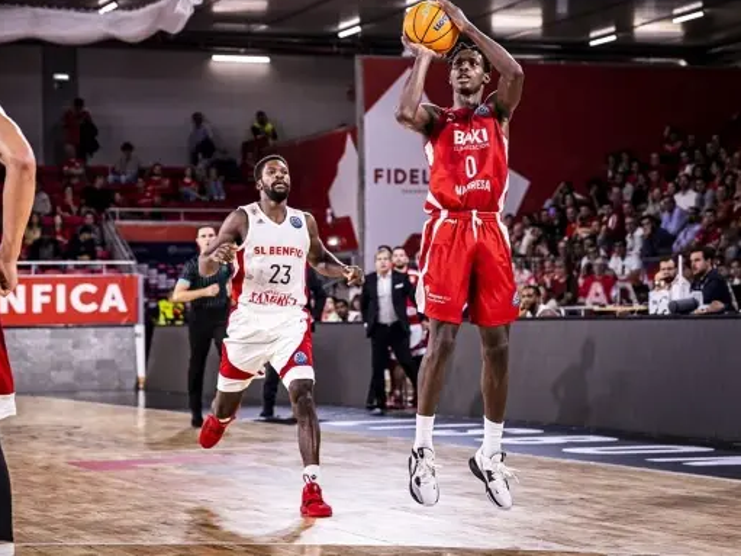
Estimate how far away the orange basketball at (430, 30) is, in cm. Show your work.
Endpoints: (404, 13), (458, 37)
Actual size ≈ 30.5 cm
Apparent size = √((458 - 404)² + (37 - 13)²) = 59 px
Focal length ≈ 1500 px
Depth = focal length · actual size / apparent size = 1500 · 30.5 / 59 = 775.4 cm
